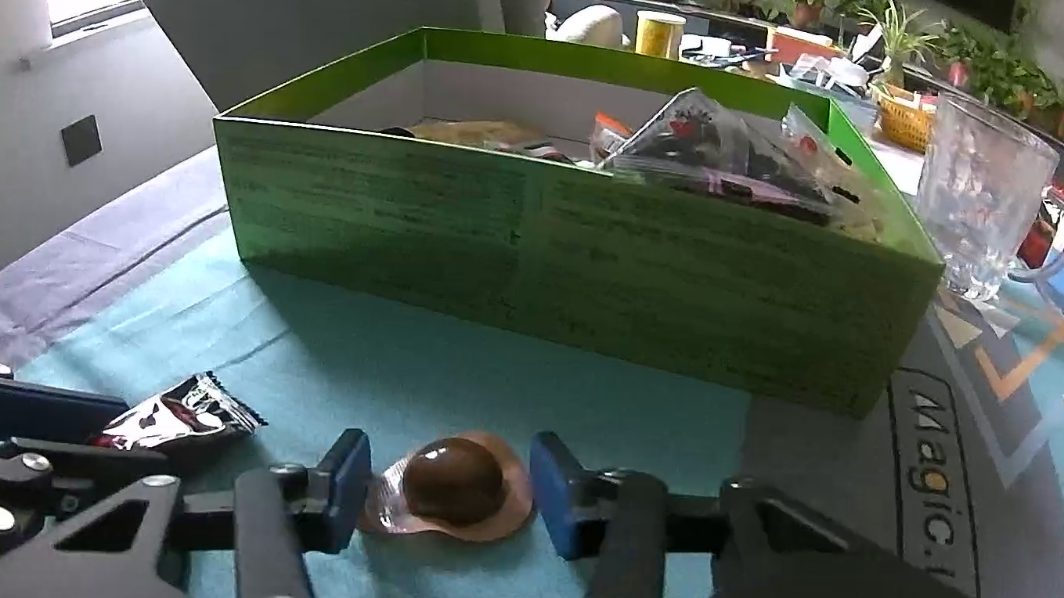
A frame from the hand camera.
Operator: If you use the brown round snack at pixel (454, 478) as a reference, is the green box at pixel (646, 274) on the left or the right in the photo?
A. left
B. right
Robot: B
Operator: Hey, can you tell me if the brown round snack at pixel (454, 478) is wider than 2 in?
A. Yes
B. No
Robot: B
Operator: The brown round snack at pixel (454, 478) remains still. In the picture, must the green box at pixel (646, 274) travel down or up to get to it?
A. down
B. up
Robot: A
